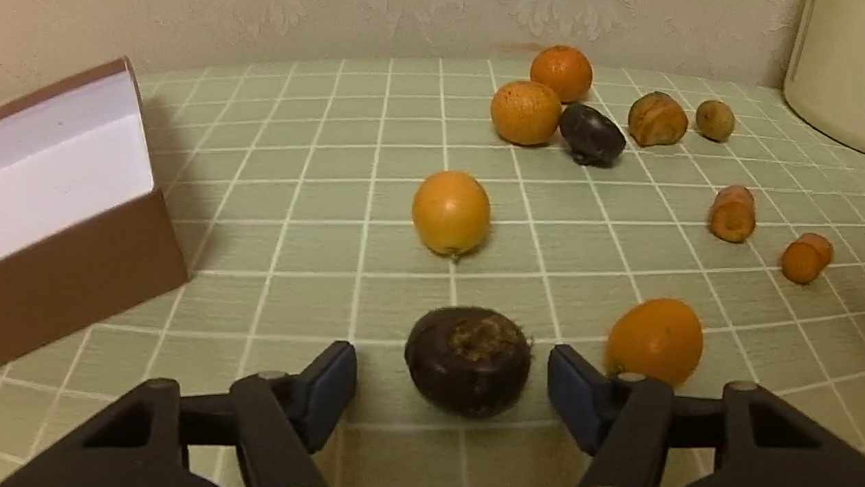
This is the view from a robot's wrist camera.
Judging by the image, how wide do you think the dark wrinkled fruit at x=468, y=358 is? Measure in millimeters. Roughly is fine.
38 mm.
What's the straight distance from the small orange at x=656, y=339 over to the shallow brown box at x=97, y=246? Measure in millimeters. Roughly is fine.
199 mm.
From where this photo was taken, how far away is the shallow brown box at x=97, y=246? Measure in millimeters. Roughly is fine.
157 mm.
